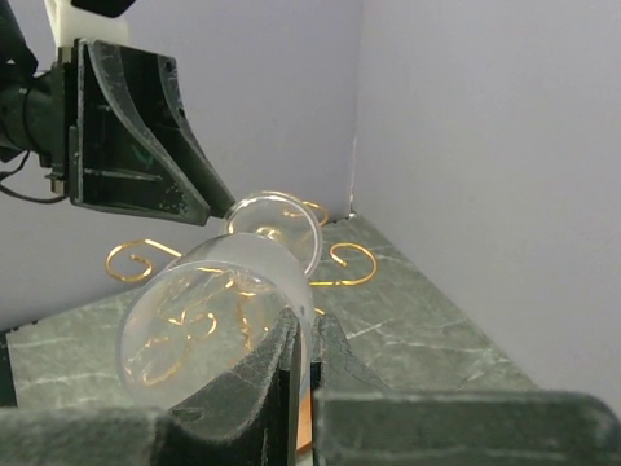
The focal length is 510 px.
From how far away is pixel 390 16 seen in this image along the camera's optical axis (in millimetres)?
832

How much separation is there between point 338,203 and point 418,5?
45.7 centimetres

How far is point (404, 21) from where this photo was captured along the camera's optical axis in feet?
2.646

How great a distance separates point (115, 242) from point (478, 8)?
68.1 cm

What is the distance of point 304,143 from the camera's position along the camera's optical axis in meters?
0.978

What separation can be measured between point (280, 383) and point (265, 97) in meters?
0.834

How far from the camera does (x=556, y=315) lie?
27.73 inches

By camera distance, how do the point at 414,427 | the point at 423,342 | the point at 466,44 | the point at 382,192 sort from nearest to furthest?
the point at 414,427, the point at 466,44, the point at 423,342, the point at 382,192

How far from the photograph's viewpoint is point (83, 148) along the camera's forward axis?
311 millimetres

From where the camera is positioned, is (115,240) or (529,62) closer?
(529,62)

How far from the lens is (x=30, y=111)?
1.116ft

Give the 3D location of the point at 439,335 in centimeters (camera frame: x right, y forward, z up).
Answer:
(21.9, 84.8, -17.5)

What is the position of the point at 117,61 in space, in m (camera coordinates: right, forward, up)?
(-0.116, 0.316, 0.103)

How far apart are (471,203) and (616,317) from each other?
0.270 meters

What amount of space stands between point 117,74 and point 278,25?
1.840 feet

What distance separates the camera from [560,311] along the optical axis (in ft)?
2.279

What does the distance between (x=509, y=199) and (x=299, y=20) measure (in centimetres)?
43.6

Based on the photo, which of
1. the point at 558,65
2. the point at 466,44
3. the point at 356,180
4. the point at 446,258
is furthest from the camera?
the point at 356,180

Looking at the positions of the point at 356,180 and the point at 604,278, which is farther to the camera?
the point at 356,180

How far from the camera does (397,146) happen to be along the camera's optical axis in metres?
0.927

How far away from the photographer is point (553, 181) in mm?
649

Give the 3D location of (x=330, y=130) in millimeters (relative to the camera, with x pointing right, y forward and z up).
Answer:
(39, 989, 197)
